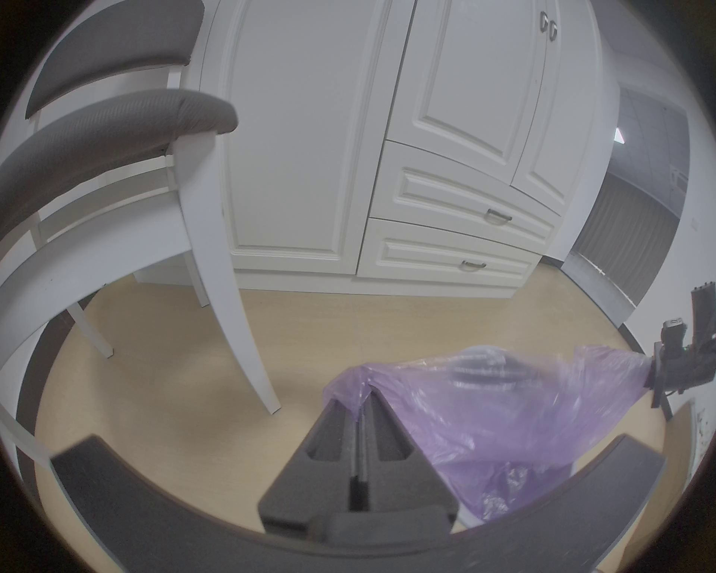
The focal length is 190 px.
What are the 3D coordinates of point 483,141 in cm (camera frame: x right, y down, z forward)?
(31.1, -36.1, 35.5)

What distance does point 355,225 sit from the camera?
470 millimetres

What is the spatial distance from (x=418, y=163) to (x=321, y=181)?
0.22m

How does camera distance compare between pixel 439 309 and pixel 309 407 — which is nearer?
pixel 309 407

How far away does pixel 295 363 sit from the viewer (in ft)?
1.34

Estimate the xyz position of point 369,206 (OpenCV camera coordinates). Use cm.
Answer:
(2.9, -19.6, 44.7)

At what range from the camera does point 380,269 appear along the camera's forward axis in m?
0.57

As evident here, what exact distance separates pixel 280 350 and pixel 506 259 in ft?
2.66

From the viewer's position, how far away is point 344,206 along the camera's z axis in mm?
434

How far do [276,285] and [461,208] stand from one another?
0.58 meters

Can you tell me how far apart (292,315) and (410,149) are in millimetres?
506

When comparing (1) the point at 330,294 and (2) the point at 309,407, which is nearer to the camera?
(2) the point at 309,407

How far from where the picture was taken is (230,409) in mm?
294

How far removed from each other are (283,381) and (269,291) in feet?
0.97

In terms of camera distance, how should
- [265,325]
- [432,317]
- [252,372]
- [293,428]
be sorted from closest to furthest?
1. [252,372]
2. [293,428]
3. [265,325]
4. [432,317]

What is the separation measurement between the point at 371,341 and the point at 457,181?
1.541 ft

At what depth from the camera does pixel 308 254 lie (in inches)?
19.98

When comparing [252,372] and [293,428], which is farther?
[293,428]

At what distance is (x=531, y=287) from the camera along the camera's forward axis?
0.97m

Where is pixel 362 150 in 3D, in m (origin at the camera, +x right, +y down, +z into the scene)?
(0.010, -0.289, 0.357)

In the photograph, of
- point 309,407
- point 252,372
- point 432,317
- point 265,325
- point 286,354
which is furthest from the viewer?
point 432,317

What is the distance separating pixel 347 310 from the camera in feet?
1.87

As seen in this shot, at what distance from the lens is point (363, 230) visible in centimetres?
48.2
